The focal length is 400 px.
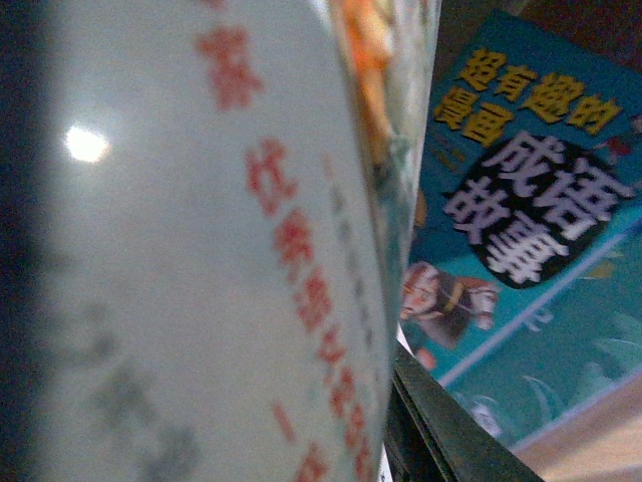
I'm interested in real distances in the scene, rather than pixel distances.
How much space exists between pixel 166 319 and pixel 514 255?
0.828 feet

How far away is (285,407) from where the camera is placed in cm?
6.7

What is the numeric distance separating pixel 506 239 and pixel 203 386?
0.250 m

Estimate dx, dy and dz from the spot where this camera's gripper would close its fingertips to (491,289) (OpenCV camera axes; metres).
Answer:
(0.105, 0.007, 0.164)

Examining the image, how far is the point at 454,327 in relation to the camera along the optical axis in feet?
0.916

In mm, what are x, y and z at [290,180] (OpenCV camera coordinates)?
(-5, -11, 64)

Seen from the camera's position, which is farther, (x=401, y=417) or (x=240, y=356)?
(x=401, y=417)

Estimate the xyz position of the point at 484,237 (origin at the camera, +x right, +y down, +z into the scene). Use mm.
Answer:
(111, -6, 271)

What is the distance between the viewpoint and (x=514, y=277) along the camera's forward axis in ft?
0.844

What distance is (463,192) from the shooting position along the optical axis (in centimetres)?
28.3

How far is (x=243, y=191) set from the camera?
58 mm

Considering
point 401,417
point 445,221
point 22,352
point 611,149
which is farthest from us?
point 445,221

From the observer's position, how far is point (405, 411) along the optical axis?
0.260 feet

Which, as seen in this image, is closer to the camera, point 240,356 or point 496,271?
point 240,356

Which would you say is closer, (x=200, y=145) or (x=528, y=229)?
(x=200, y=145)

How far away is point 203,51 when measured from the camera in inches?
2.13

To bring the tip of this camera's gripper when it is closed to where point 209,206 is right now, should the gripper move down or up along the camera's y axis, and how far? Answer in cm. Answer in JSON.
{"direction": "up", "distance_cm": 2.7}

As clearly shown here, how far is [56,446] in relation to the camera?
0.047 metres

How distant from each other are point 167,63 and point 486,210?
0.843 ft

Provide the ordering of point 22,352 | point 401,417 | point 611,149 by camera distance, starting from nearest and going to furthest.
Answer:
point 22,352 < point 401,417 < point 611,149

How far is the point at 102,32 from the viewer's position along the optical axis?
4.9 cm

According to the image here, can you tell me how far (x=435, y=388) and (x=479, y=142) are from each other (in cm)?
24.7

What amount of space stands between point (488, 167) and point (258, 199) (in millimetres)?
253

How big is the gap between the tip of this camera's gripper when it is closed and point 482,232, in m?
0.201

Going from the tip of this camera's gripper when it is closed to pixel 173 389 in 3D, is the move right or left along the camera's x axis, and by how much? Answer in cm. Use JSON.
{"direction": "left", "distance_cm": 2.8}

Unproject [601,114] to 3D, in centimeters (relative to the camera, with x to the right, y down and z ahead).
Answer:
(16.7, -7.9, 23.6)

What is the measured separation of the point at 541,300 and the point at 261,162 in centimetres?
24.4
